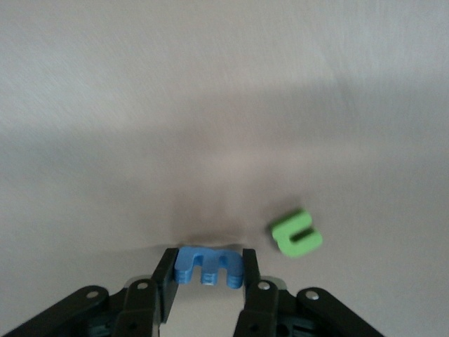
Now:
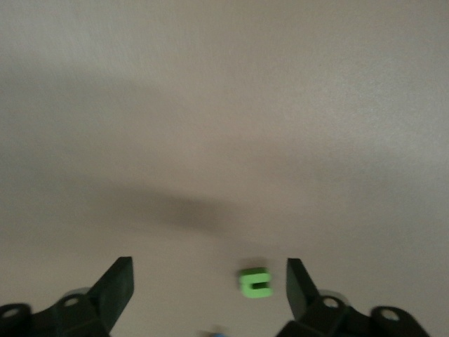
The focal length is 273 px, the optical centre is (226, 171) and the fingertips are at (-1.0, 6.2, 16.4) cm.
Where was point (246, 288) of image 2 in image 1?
[286, 246]
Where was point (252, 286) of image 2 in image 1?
[292, 240]
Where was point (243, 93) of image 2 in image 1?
out of view
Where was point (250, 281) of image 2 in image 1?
[287, 233]
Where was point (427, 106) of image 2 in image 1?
out of view
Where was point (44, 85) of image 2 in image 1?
out of view
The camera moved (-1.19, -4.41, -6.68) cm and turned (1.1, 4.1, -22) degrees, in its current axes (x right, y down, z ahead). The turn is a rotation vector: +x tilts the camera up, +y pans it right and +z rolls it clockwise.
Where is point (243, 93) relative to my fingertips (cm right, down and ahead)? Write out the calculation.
Same point in image 1: out of view, so can't triangulate
Depth by eye ≈ 19.6 cm
Right of the camera = (x − centre x) × depth / focal length = (243 − 226) × 19.6 / 273 = 1.2 cm
Down from the camera = (y − centre y) × depth / focal length = (93 − 171) × 19.6 / 273 = -5.6 cm
Offset = (right, down, depth) − fingertips = (1.2, -5.6, 19.6) − (-1.0, 6.2, 16.4) = (2.2, -11.8, 3.2) cm
Between the fingers? no
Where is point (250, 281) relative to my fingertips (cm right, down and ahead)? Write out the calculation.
Same point in image 1: (287, 233)
Lens distortion: small
Without the rotation = (287, 233) rotated by (-1.1, -4.1, 22) degrees = (239, 252)
Shift in y = 252 − 281 = -29 px
Pixels from centre = 252 − 171 = 81 px
Depth = (focal length × move down − pixels from centre × move ahead) / shift = (273 × (-4.41) − 81 × (-6.68)) / (-29) = (-1203.93 − (-541.08)) / (-29) = -662.85 / (-29) = 22.9 cm
Right of the camera = (x − centre x) × depth / focal length = (250 − 226) × 22.9 / 273 = 2.0 cm
Down from the camera = (y − centre y) × depth / focal length = (281 − 171) × 22.9 / 273 = 9.2 cm
Offset = (right, down, depth) − fingertips = (2.0, 9.2, 22.9) − (-1.0, 6.2, 16.4) = (3.0, 3.0, 6.5) cm
Between the fingers? no
